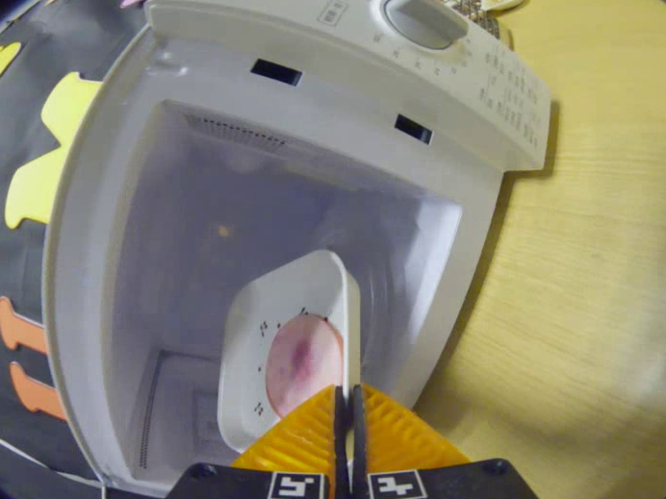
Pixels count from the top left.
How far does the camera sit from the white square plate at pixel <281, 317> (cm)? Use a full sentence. Seen from the camera, the white square plate at pixel <281, 317> lies at a depth of 19.7 centimetres.
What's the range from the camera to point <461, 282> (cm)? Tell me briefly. The distance from the camera to point <461, 282> is 18.6 centimetres.
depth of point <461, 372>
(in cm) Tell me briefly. The range from the camera to point <461, 372> is 18.5 centimetres.
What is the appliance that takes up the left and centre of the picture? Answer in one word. Microwave
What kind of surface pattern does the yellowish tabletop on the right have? Wood grain
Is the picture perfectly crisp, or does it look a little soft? A little soft
